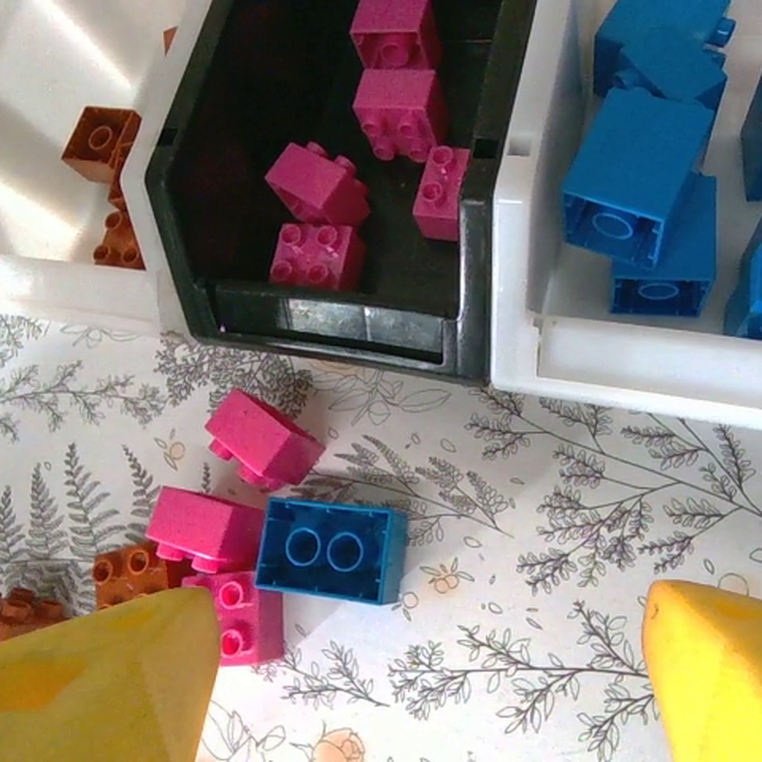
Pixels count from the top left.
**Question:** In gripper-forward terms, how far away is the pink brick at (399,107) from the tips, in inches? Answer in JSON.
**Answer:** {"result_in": 7.9}

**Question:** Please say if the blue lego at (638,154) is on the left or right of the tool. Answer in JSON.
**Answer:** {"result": "right"}

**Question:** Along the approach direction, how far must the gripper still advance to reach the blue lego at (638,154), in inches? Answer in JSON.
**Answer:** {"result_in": 4.7}

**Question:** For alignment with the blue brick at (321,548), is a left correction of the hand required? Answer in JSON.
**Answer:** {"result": true}

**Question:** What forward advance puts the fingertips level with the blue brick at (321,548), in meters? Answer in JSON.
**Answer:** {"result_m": 0.100}

